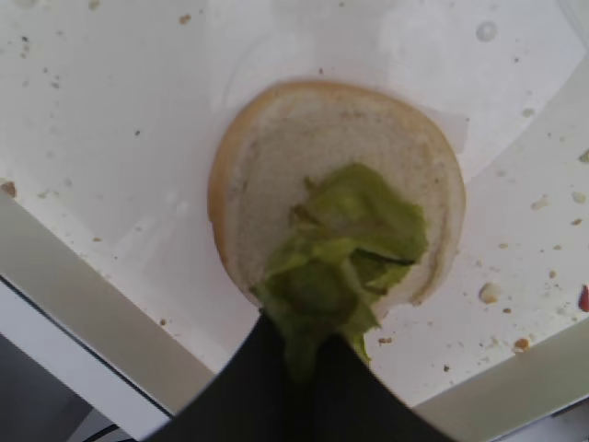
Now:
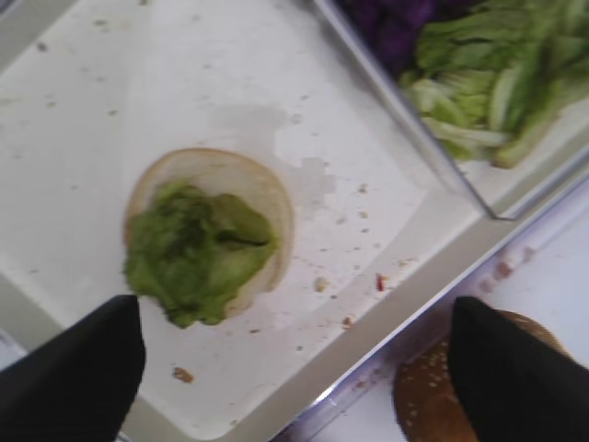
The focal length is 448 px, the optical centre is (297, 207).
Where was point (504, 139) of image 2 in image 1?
out of view
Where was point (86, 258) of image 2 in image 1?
[162, 233]
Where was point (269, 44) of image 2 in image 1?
out of view
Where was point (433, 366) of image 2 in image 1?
out of view
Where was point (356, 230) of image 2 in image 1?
[562, 221]
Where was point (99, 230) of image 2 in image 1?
[177, 199]
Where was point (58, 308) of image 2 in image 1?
[132, 290]
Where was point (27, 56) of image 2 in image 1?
out of view
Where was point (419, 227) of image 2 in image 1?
out of view
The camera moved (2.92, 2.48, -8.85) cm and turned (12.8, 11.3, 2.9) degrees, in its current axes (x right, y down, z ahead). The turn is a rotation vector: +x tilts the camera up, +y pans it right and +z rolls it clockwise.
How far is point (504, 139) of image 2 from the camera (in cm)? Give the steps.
In image 1: out of view, so can't triangulate
Depth ≈ 23.5 cm
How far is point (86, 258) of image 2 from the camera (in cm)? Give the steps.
In image 1: (162, 233)
Lens distortion: small
Corrected for the turn = (162, 233) rotated by (-12.8, -11.3, -2.9) degrees = (54, 354)
Parallax in y = 354 - 258 = 96 px
Pixels from centre = 354 - 207 = 147 px
Depth = (focal length × move down - pixels from centre × move ahead) / parallax = (448 × 2.48 - 147 × (-8.85)) / 96 = (1111.04 - (-1300.95)) / 96 = 2411.99 / 96 = 25.1 cm
